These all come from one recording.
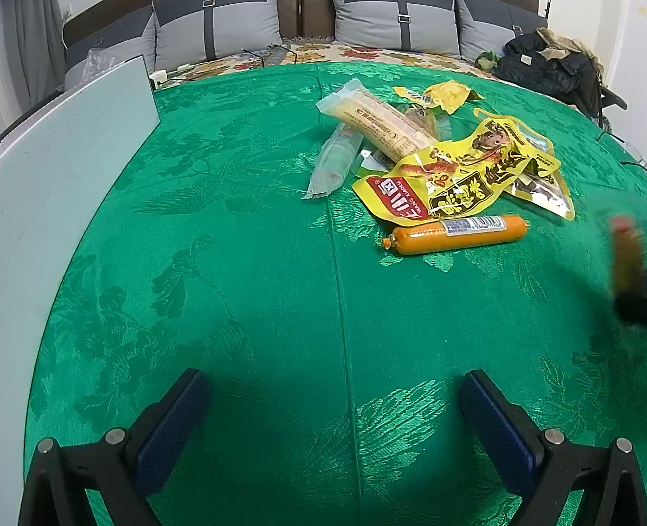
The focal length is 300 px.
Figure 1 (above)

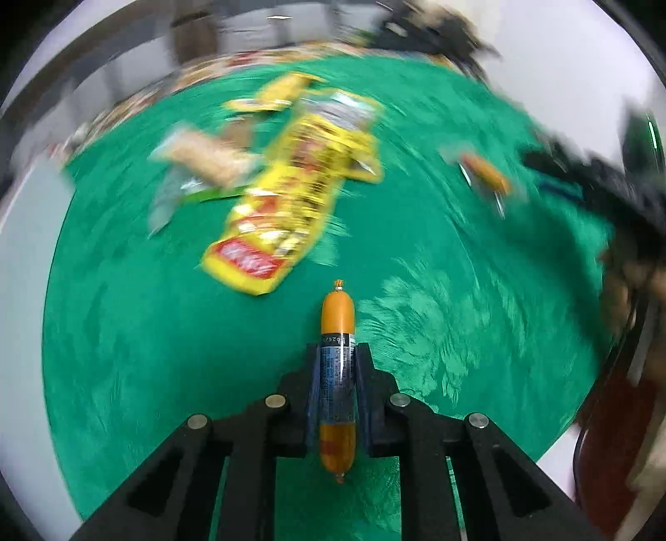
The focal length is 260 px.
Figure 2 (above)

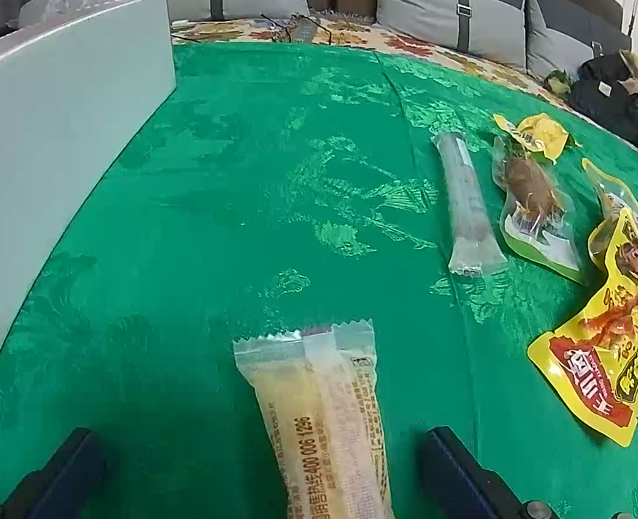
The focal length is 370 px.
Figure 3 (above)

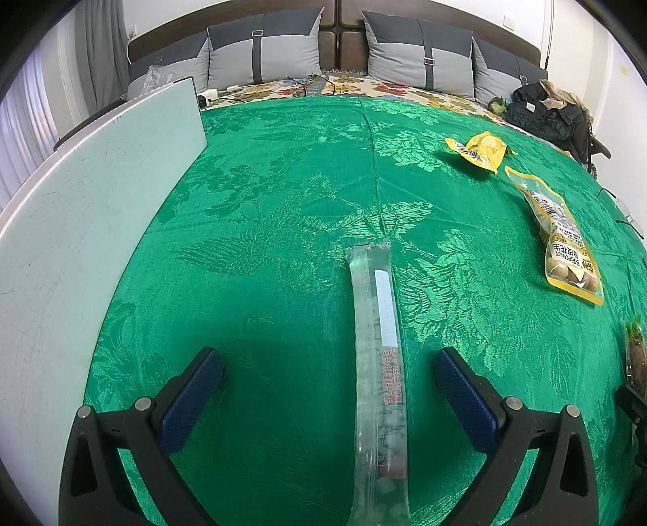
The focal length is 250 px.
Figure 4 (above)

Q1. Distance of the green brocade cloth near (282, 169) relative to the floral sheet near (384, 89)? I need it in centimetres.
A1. 88.5 centimetres

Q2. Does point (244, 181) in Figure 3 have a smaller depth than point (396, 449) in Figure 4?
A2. nope

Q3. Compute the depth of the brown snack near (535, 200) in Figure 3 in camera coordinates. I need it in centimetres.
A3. 21.0 centimetres

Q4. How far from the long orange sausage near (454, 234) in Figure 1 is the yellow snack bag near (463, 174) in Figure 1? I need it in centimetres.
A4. 5.2 centimetres

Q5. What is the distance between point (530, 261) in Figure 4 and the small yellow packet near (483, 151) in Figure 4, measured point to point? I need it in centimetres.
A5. 15.3 centimetres

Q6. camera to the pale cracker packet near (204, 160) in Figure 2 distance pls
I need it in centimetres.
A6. 18.6 centimetres

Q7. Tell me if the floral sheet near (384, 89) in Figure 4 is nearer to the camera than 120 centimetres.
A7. yep

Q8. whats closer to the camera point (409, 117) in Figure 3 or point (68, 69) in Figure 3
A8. point (68, 69) in Figure 3

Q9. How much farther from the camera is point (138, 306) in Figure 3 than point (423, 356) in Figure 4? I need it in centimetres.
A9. 2.3 centimetres

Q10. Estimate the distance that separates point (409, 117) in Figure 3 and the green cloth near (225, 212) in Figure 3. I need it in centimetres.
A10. 20.5 centimetres

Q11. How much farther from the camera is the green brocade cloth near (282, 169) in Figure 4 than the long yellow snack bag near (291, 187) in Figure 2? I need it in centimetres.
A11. 4.2 centimetres

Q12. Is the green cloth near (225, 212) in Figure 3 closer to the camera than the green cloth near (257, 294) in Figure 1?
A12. nope

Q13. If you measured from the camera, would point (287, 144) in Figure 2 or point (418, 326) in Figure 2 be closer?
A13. point (418, 326) in Figure 2

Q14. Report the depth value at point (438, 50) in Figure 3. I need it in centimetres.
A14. 97.9 centimetres

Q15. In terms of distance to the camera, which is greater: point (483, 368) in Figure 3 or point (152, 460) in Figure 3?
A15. point (483, 368) in Figure 3

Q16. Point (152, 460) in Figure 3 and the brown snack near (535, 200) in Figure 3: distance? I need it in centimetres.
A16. 24.8 centimetres

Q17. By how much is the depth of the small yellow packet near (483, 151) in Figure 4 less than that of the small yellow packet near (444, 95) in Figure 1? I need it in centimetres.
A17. 7.0 centimetres

